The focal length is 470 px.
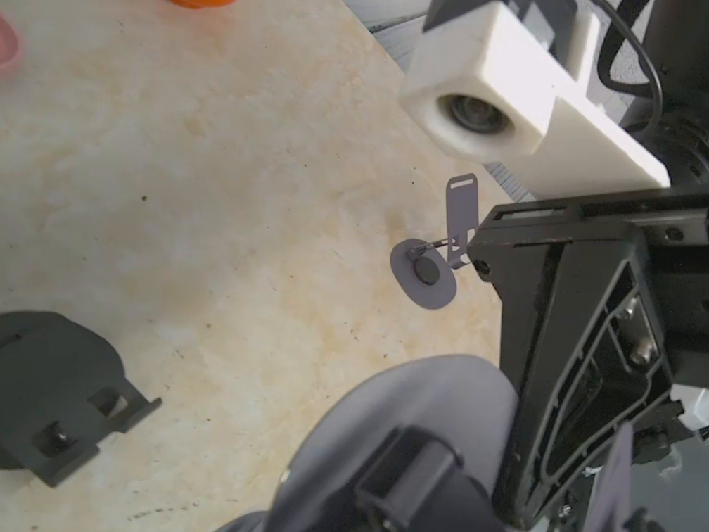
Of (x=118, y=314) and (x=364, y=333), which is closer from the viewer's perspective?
(x=118, y=314)

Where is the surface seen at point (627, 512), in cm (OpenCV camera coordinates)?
(5.3, 4.6, 8.2)

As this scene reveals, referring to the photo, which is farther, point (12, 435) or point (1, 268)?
point (1, 268)

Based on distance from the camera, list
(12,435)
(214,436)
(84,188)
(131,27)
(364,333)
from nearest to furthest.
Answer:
(12,435) → (214,436) → (84,188) → (364,333) → (131,27)

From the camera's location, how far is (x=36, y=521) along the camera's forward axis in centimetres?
30.3

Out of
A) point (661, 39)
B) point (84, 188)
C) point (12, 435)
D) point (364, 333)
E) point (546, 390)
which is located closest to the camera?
point (546, 390)

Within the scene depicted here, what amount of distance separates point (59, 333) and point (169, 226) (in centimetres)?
10.6

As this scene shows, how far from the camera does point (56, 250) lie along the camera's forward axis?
375mm

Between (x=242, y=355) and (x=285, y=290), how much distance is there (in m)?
0.066

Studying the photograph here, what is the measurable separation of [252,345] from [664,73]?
0.333m

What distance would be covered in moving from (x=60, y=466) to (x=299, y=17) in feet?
1.722

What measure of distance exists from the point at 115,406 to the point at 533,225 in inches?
11.19

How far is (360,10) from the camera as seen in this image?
0.753 m

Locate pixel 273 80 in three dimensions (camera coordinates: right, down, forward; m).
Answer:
(-0.079, -0.187, 0.558)

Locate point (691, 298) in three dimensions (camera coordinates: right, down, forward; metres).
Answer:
(0.106, 0.010, 0.128)

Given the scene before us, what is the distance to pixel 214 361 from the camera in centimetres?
38.1

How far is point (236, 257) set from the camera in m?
0.430

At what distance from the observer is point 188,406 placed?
36.0cm

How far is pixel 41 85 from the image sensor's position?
0.429 m

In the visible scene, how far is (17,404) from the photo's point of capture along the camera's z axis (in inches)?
12.22

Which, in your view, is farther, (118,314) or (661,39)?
(118,314)

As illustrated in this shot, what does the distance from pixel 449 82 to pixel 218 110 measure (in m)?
0.439

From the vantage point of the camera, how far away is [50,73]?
1.434 feet
